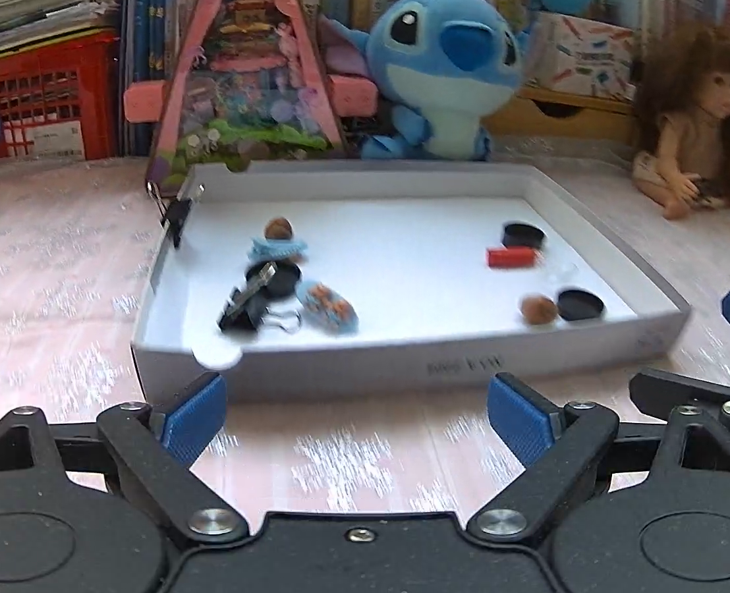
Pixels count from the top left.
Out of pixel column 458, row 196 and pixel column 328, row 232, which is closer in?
Pixel column 328, row 232
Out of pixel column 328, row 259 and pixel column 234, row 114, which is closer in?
Pixel column 328, row 259
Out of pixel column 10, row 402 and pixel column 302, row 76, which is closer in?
Pixel column 10, row 402
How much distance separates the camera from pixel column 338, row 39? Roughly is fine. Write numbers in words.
Forty-three centimetres
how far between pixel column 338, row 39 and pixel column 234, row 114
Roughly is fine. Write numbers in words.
Fourteen centimetres
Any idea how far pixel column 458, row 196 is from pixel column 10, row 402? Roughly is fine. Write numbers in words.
Thirty-seven centimetres
